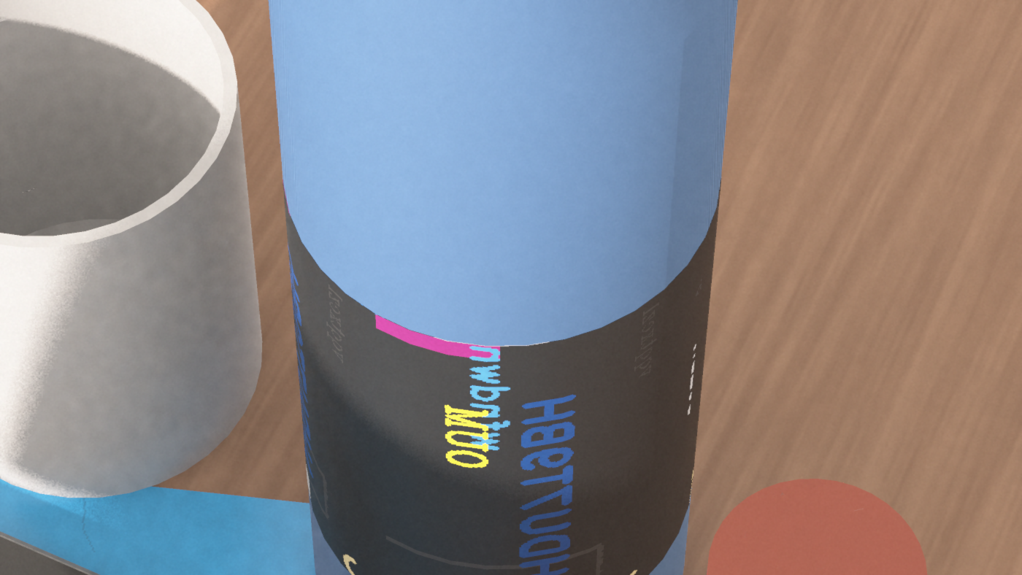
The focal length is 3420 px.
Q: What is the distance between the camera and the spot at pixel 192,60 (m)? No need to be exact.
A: 0.79
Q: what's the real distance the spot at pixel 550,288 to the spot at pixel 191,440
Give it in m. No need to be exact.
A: 0.19
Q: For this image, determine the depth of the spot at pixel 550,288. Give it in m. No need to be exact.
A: 0.65
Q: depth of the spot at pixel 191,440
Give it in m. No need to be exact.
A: 0.82
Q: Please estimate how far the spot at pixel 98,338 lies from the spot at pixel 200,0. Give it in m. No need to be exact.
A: 0.17
